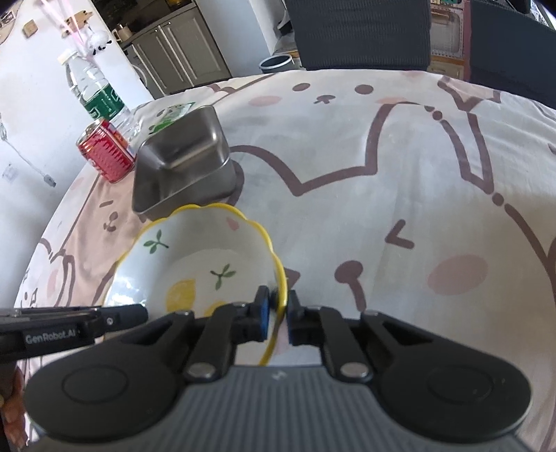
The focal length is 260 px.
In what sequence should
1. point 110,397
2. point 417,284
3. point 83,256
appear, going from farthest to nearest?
point 83,256 > point 417,284 > point 110,397

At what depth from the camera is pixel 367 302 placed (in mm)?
162

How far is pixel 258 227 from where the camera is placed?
159 mm

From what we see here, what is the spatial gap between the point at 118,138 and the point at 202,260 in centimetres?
27.4

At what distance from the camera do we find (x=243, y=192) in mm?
245

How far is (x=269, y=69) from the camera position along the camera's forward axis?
60.11 inches

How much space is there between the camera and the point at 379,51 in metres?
0.542

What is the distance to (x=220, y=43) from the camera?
5.375 ft

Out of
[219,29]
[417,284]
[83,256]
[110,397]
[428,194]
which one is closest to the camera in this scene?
[110,397]

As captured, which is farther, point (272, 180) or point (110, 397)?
point (272, 180)

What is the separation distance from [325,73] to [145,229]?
32.7cm

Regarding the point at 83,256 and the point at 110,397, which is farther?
the point at 83,256

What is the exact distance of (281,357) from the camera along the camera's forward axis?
15.2cm

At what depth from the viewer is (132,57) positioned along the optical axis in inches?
73.65

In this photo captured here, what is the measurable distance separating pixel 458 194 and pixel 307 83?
0.257 m

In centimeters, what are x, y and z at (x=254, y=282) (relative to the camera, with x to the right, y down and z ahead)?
(-1.5, 3.0, 16.9)

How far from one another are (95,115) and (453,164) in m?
0.517

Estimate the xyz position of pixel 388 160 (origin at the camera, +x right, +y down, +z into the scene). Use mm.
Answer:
(101, -70, 214)

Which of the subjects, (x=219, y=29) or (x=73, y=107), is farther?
(x=219, y=29)

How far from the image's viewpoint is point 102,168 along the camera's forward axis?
0.315 m

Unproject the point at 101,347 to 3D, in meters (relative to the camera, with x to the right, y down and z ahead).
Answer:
(-0.050, 0.032, 0.056)

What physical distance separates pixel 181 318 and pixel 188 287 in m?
0.107

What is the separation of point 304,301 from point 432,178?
15.1cm
